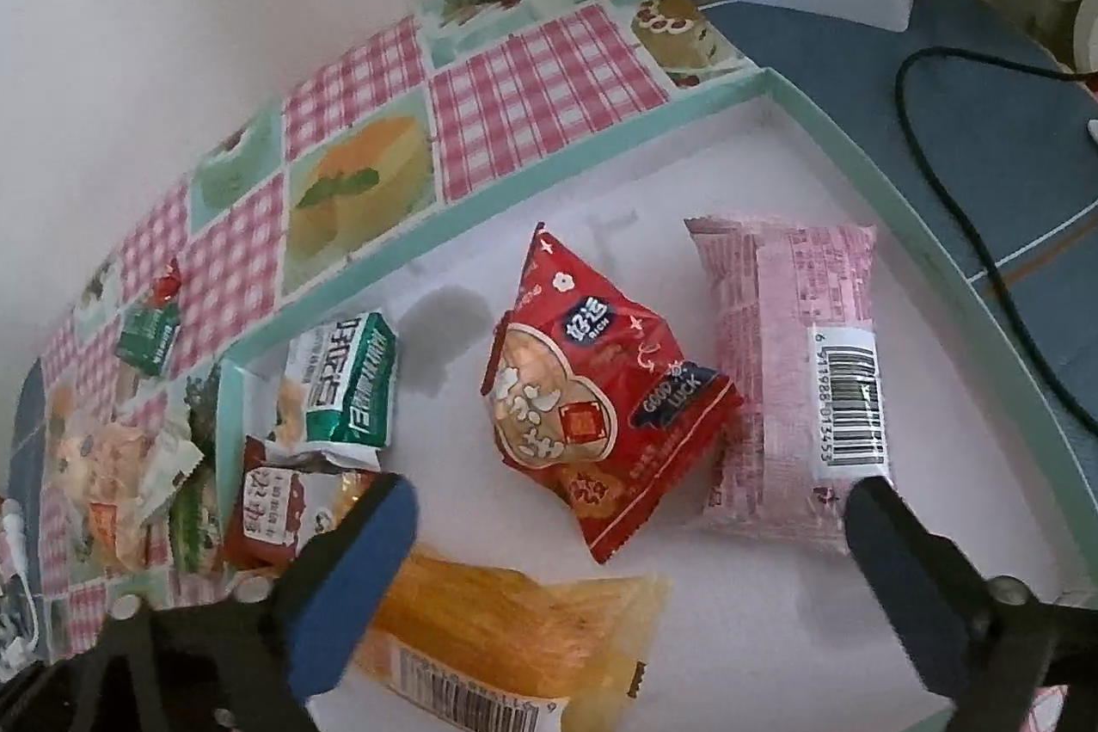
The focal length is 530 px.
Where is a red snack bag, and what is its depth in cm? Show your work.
Pixel: (600, 390)
Edge pixels: (501, 318), (677, 483)
Size in pixels = sqrt((677 - 501)^2 + (483 - 318)^2) = 241 px
True size: about 7.0 cm
Distance = focal length * true size / size in pixels = 530 * 7.0 / 241 = 15.4 cm
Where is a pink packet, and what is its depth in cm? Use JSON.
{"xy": [789, 355], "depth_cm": 13.5}
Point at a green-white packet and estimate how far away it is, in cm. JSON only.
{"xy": [351, 381], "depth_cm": 18.2}
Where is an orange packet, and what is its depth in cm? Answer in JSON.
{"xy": [514, 630], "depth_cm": 11.8}
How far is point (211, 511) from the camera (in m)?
0.187
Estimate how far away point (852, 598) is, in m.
0.134
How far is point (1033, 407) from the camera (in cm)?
12.1
